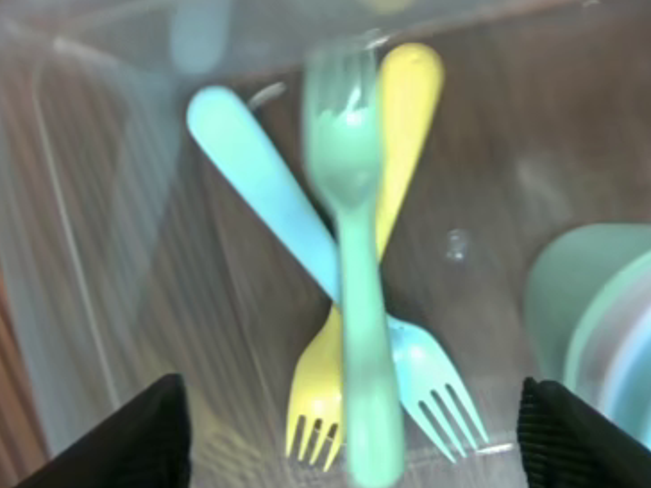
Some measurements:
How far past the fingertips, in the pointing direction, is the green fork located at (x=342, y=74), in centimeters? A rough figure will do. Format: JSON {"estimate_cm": 13}
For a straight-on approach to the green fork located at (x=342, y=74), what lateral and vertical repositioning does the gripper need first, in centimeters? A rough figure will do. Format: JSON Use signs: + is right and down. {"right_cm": -1, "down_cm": -2}
